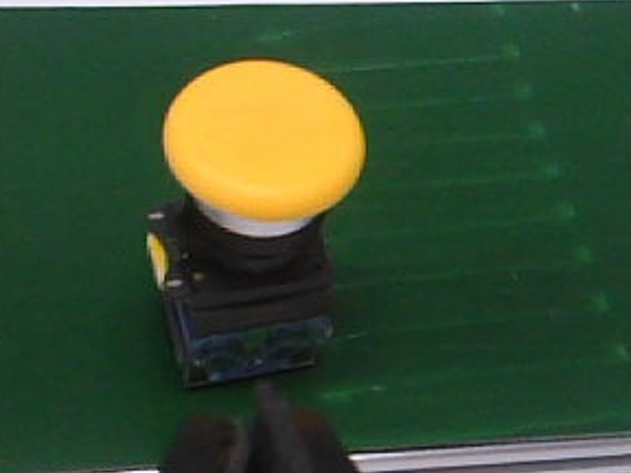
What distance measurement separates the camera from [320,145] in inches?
8.24

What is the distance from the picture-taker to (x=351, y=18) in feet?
1.09

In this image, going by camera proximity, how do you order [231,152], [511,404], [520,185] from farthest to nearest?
[520,185] → [511,404] → [231,152]

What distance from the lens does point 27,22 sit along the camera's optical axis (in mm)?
312

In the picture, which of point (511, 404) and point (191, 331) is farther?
point (511, 404)

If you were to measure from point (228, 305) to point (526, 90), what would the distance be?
0.14m

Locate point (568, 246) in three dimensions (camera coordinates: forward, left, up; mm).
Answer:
(294, -68, -3)

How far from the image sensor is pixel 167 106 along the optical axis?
0.30 meters

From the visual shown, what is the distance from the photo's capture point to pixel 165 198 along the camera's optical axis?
28.5 centimetres

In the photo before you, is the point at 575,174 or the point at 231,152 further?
the point at 575,174

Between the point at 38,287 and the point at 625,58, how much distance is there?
0.19 meters

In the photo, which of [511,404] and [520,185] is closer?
[511,404]

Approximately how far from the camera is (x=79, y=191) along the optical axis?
28.1 centimetres

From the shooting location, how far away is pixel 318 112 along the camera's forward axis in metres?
0.21

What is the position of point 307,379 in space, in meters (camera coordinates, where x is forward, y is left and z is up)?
(0.260, 0.002, -0.035)

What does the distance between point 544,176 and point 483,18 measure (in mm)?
61

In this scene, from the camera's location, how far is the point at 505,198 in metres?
0.30

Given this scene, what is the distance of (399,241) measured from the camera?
0.29 meters

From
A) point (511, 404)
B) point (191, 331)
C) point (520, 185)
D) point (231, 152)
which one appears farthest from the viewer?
point (520, 185)

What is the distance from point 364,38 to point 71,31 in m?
0.09

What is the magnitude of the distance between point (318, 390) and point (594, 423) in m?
0.07

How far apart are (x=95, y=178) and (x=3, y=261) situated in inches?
1.37

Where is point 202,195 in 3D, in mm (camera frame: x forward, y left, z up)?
(207, 22, 8)
